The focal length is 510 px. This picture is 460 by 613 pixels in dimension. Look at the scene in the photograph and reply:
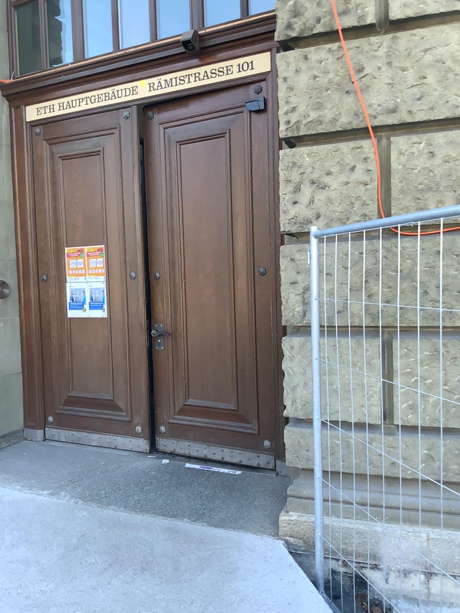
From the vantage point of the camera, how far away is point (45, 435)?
14.8ft

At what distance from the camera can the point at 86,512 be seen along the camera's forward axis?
10.3ft

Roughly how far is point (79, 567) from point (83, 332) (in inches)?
85.4

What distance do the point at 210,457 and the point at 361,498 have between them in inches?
59.4

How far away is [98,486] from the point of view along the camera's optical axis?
349 centimetres

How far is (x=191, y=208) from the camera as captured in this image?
3.93m

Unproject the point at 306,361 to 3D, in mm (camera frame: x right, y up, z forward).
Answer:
(421, -335, 2754)

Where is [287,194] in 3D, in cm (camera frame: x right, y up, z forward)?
(31, 56, 271)

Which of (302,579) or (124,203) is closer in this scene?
(302,579)

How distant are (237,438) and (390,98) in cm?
255

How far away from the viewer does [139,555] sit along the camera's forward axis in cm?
266

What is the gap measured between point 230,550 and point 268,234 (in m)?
2.04

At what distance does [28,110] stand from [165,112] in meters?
1.39

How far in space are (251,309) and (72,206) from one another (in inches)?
73.4

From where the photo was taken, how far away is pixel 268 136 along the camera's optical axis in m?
3.60

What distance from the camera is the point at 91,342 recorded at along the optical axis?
437 cm

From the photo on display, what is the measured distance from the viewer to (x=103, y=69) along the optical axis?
4.10 metres

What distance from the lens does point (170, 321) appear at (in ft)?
13.4

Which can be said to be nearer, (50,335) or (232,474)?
(232,474)

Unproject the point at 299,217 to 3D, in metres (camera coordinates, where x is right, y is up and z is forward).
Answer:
(0.37, 0.43, 2.68)

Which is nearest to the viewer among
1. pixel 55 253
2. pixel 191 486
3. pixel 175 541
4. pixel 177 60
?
pixel 175 541

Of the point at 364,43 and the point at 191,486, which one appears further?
the point at 191,486

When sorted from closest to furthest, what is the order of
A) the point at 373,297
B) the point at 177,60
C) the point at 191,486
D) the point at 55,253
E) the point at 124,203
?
the point at 373,297 < the point at 191,486 < the point at 177,60 < the point at 124,203 < the point at 55,253
